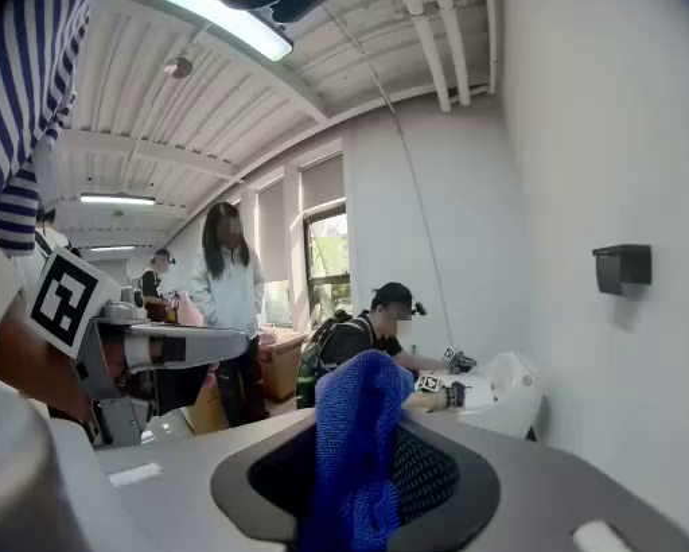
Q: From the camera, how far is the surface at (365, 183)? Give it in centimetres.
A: 196.7
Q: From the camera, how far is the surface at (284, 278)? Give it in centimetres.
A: 276.3
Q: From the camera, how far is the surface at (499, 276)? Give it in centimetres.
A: 131.9
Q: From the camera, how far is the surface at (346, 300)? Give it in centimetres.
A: 251.6
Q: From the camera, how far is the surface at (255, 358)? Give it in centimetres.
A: 123.0
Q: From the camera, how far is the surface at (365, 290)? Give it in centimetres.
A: 195.8
